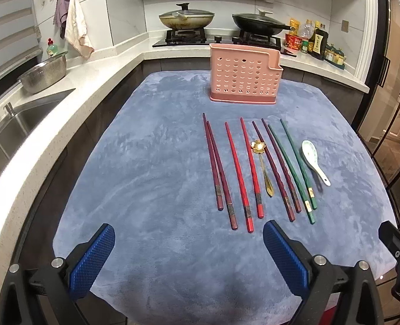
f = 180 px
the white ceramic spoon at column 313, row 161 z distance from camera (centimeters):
30.6
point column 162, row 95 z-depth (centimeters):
48.0
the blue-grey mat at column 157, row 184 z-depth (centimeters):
28.1
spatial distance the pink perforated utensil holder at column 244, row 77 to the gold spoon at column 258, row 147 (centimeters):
19.6
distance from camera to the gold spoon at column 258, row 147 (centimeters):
32.5
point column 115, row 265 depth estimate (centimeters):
19.3
